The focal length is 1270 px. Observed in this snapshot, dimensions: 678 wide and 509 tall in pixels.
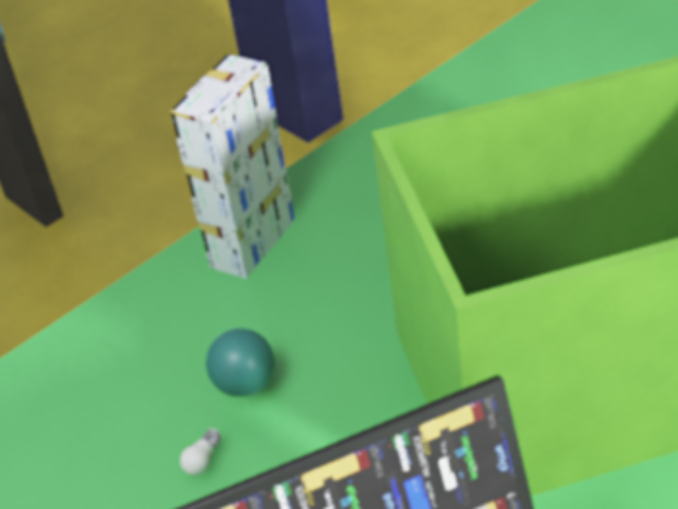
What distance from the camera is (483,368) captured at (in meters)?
0.85

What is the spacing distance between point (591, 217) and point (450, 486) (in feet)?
1.09

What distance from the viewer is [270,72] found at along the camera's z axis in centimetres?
248.6

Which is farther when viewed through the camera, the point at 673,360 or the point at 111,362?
the point at 111,362

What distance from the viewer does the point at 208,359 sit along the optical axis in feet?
3.42

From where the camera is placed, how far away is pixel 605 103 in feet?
3.21

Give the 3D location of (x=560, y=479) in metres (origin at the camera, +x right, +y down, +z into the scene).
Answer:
(0.167, 0.170, 0.952)

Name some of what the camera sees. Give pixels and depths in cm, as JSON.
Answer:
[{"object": "ball", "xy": [241, 362], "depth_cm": 102.7}, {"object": "bulb", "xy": [200, 453], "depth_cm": 100.0}, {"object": "box", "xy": [235, 165], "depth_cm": 110.0}]

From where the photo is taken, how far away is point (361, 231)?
1.20m

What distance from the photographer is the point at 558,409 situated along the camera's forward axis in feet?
2.94

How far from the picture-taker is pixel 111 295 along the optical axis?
117.6cm

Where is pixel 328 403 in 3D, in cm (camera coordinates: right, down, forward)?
(-0.9, 12.3, 104.9)

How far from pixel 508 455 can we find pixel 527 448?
0.333 feet

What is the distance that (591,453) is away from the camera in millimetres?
942

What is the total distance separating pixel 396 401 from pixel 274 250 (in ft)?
0.74

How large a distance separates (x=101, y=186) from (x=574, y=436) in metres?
1.73
